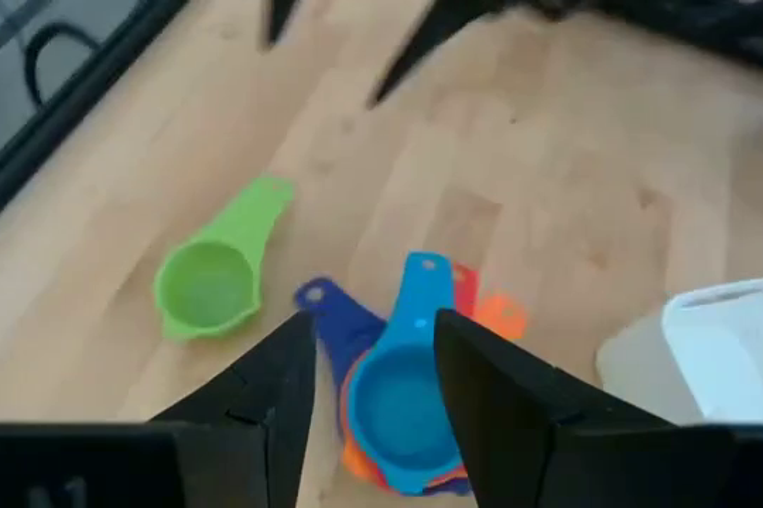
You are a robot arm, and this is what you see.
remaining gripper advance to the small green plastic measuring cup? No need to be exact. Don't use digits.
twenty centimetres
I need to center on the small green plastic measuring cup. Shift left or right?
left
